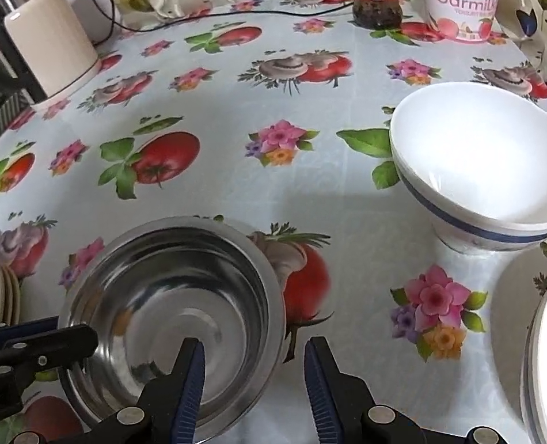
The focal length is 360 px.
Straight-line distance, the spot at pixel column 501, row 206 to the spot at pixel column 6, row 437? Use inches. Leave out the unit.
14.6

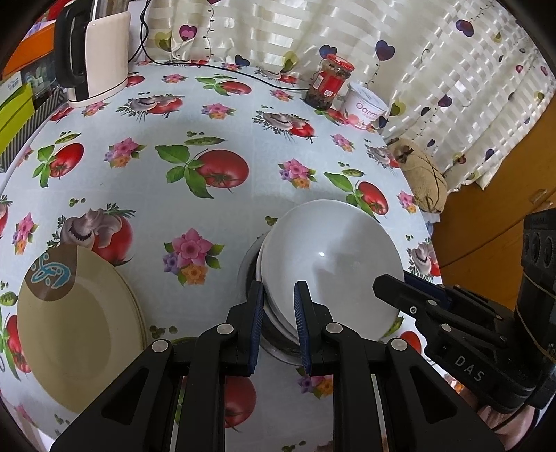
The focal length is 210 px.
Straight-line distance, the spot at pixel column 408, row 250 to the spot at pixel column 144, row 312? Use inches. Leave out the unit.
14.4

